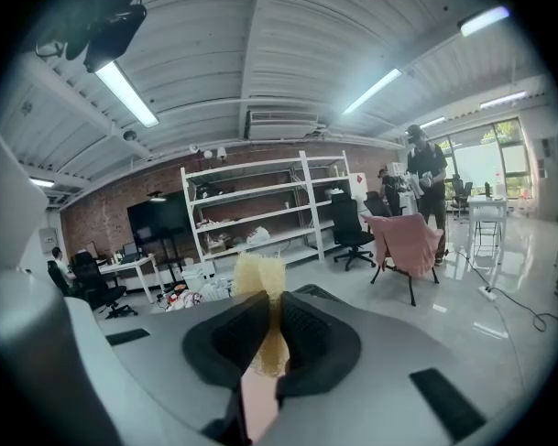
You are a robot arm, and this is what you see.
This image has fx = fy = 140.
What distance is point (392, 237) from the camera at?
972 millimetres.
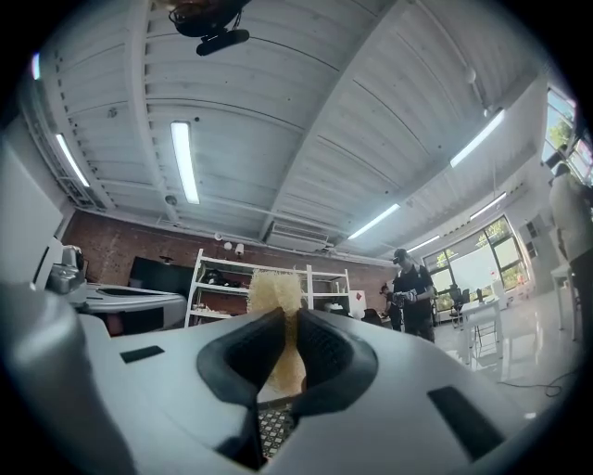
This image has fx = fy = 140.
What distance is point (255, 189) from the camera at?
2139 millimetres.
